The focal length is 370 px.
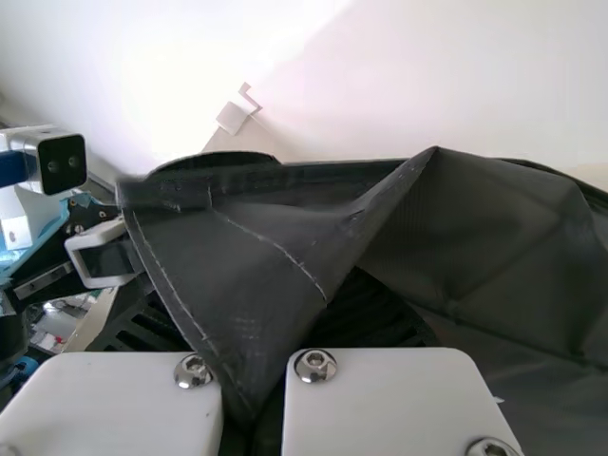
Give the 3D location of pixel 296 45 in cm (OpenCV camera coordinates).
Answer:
(-1.4, -32.1, 65.4)

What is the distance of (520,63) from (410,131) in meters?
0.235

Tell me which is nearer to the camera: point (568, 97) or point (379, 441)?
point (379, 441)

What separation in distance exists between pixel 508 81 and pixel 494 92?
1.10 inches

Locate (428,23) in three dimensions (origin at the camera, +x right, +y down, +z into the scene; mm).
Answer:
(166, -273, 494)

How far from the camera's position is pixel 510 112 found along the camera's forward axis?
0.537 meters

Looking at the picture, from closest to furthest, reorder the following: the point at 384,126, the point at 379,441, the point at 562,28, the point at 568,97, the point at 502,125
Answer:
the point at 379,441 < the point at 562,28 < the point at 568,97 < the point at 502,125 < the point at 384,126

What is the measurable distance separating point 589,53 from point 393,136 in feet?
1.115

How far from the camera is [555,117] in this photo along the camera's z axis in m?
0.506

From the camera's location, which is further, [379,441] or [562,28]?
[562,28]

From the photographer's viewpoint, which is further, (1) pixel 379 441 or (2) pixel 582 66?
(2) pixel 582 66

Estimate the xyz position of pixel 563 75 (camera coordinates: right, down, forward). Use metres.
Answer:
(0.318, -0.186, 0.452)

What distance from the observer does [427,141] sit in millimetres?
681

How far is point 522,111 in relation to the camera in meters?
0.525

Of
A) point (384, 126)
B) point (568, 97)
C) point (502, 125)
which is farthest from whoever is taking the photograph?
point (384, 126)

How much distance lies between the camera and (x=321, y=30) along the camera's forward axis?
602 mm

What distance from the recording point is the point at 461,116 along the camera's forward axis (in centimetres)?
59.4

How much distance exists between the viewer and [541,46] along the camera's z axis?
43.8cm

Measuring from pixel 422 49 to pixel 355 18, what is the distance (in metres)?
0.110

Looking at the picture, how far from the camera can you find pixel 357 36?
57.5cm

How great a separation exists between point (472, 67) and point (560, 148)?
0.599 ft

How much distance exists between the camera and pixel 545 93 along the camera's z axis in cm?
48.4

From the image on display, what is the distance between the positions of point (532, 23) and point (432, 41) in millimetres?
124
